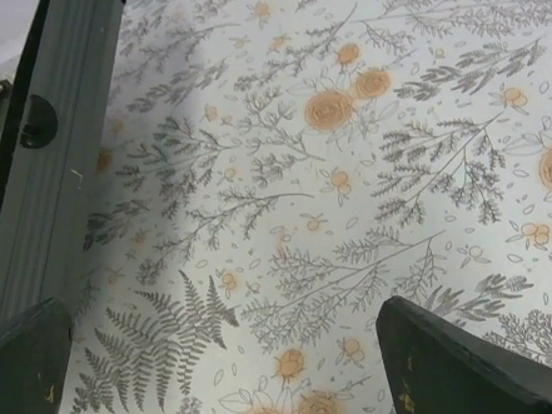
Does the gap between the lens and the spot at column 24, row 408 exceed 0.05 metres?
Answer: yes
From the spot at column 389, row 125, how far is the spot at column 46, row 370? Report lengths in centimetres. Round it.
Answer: 36 centimetres
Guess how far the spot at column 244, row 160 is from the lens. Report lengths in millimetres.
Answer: 465 millimetres
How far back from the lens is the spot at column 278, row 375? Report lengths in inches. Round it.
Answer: 15 inches
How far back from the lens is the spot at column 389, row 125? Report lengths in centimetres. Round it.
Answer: 44 centimetres
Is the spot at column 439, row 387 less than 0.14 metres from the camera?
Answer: yes
